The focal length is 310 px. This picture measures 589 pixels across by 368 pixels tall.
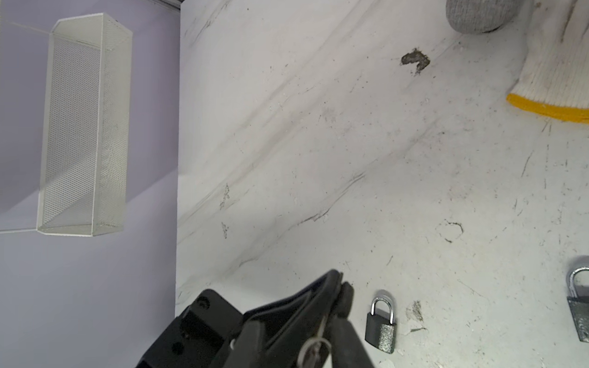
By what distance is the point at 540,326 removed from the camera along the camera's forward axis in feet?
0.857

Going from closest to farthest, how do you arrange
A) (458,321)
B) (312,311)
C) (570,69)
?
(312,311) → (570,69) → (458,321)

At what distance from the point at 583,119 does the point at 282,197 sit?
1.099 feet

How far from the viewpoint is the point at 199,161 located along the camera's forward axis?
61.8cm

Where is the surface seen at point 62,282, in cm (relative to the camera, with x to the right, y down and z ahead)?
(-41.7, 16.3, 57.4)

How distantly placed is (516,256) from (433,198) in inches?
3.17

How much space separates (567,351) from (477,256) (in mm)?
84

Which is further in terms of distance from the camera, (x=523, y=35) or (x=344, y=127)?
(x=344, y=127)

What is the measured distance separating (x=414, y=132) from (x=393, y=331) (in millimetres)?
197

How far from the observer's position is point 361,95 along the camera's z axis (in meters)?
0.370

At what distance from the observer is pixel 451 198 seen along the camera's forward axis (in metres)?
0.304

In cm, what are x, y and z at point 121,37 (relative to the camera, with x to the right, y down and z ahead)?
(-28.6, -22.9, 50.1)

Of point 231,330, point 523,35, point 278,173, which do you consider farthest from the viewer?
point 278,173

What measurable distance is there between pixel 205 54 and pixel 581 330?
635 millimetres

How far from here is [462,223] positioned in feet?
0.979

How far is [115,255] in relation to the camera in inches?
25.03

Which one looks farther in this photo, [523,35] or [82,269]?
[82,269]

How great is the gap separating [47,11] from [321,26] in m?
0.508

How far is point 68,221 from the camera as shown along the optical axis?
54.4cm

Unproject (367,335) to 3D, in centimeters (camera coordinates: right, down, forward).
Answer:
(8.0, 15.4, 35.5)

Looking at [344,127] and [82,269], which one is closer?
[344,127]

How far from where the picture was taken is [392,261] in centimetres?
34.6

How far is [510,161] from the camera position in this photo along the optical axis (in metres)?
0.272
